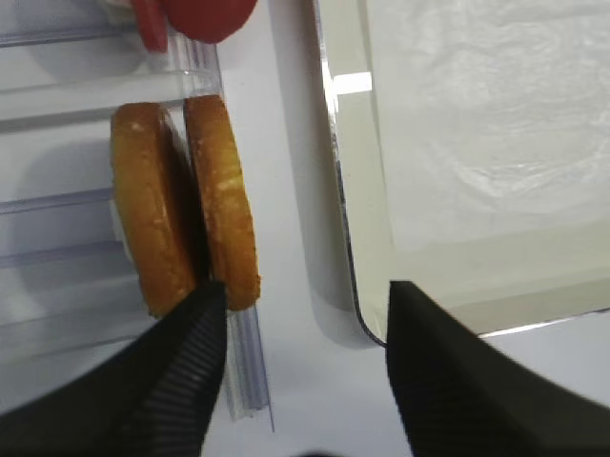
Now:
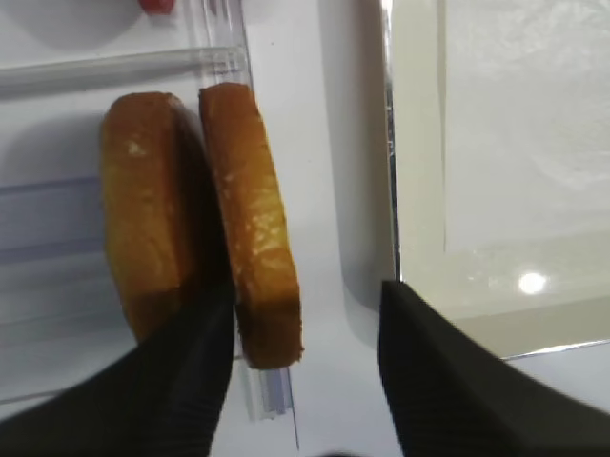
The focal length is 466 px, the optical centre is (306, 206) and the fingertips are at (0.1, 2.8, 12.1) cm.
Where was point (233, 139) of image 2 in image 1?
[205, 118]
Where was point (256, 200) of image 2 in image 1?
[221, 155]
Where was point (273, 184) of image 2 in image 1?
[233, 147]
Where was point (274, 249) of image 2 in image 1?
[232, 190]
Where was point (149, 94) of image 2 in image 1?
[146, 103]
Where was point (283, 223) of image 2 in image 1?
[240, 173]
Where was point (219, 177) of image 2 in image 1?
[195, 143]
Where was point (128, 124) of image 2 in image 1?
[132, 112]
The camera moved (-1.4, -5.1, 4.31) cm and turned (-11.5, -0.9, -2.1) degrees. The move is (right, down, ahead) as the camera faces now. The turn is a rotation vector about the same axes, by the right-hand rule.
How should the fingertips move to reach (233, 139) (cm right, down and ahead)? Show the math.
In image 1: (205, 118)
Lens distortion: small
Corrected for the turn = (205, 118) rotated by (11.5, 0.9, 2.1) degrees = (212, 13)
Shift in y = 13 - 139 = -126 px
Pixels from centre = 13 - 206 = -193 px
Depth = (focal length · move down - pixels from centre · move ahead) / shift = (466 · (-5.1) - (-193) · 4.31) / (-126) = (-2376.6 - (-831.83)) / (-126) = -1544.77 / (-126) = 12.3 cm
Right of the camera = (x - centre x) · depth / focal length = (233 - 306) · 12.3 / 466 = -1.9 cm
Down from the camera = (y - centre y) · depth / focal length = (139 - 206) · 12.3 / 466 = -1.8 cm
From the fingertips = (right, down, depth) - fingertips = (-1.9, -1.8, 12.3) - (0.1, 2.8, 12.1) = (-2.0, -4.6, 0.2) cm
Is that point where the fingertips would close? no
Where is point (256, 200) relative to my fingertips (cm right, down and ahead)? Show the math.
In image 1: (221, 155)
Lens distortion: small
Corrected for the turn = (221, 155) rotated by (11.5, 0.9, 2.1) degrees = (229, 54)
Shift in y = 54 - 200 = -146 px
Pixels from centre = 54 - 206 = -152 px
Depth = (focal length · move down - pixels from centre · move ahead) / shift = (466 · (-5.1) - (-152) · 4.31) / (-146) = (-2376.6 - (-655.12)) / (-146) = -1721.48 / (-146) = 11.8 cm
Right of the camera = (x - centre x) · depth / focal length = (256 - 306) · 11.8 / 466 = -1.3 cm
Down from the camera = (y - centre y) · depth / focal length = (200 - 206) · 11.8 / 466 = -0.2 cm
From the fingertips = (right, down, depth) - fingertips = (-1.3, -0.2, 11.8) - (0.1, 2.8, 12.1) = (-1.4, -3.0, -0.3) cm
Is that point where the fingertips would close? no
